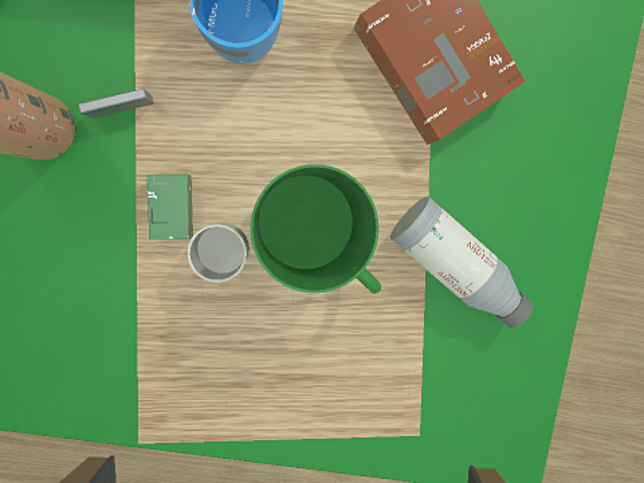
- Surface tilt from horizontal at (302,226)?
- About 0 deg
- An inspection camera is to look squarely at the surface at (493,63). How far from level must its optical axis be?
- About 90 deg
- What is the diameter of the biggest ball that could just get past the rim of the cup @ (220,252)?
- About 0.042 metres
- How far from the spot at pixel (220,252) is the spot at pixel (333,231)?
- About 0.099 metres
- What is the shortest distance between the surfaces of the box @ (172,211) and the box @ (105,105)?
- About 0.057 metres
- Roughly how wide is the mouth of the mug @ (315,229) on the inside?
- About 0.082 metres
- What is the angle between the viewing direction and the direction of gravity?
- About 7 deg
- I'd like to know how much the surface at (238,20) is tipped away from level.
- About 0 deg
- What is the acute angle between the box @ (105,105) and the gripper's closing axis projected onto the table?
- About 15 deg
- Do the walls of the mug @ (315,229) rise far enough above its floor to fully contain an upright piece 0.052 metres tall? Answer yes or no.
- Yes
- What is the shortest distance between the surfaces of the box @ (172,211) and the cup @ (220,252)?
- About 0.004 metres
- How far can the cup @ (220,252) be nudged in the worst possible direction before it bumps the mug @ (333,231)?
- About 0.010 metres
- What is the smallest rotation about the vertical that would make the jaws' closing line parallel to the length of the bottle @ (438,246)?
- About 40 deg
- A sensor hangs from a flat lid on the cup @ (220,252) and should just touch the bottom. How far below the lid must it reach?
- About 0.037 metres
